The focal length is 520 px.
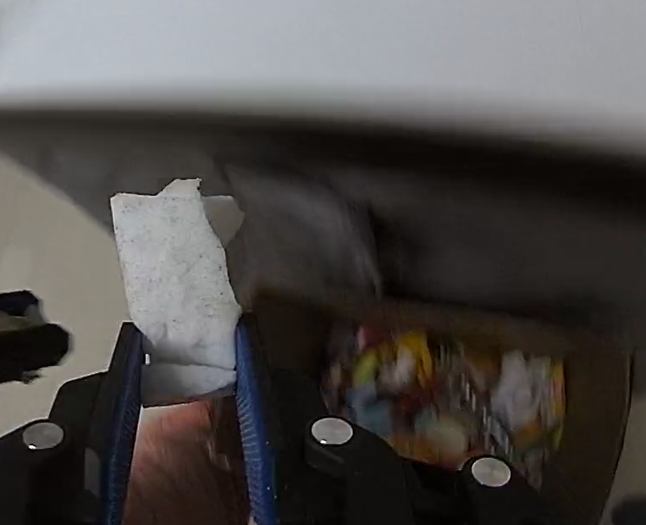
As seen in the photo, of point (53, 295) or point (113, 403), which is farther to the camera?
point (53, 295)

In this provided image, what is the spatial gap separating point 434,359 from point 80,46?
0.603m

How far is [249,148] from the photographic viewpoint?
0.695ft

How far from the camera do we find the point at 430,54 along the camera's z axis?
15.0cm

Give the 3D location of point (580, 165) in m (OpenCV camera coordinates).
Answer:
(0.083, -0.027, 0.149)

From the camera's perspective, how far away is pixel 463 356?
0.682 meters

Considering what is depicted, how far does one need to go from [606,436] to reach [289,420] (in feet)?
1.591

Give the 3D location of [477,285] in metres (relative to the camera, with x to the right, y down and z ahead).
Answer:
(0.124, 0.020, 0.403)

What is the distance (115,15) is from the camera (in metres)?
0.193

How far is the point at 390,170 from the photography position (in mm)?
206

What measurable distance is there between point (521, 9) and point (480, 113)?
0.040 metres

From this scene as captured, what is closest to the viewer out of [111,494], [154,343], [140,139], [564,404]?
[111,494]

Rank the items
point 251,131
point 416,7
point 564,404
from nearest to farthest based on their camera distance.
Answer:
1. point 416,7
2. point 251,131
3. point 564,404

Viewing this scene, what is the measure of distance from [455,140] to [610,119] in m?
0.051

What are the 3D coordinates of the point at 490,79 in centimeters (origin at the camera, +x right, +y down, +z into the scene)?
(5.2, -5.2, 14.3)

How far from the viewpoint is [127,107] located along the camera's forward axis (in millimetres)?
186

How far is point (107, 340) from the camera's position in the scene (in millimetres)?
965

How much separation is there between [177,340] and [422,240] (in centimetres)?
22.0

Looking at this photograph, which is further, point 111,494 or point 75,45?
point 75,45

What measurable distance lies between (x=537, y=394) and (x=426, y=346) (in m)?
0.170

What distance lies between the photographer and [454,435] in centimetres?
65.6

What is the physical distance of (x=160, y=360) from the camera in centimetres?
11.9

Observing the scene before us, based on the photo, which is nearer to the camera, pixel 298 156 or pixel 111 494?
pixel 111 494
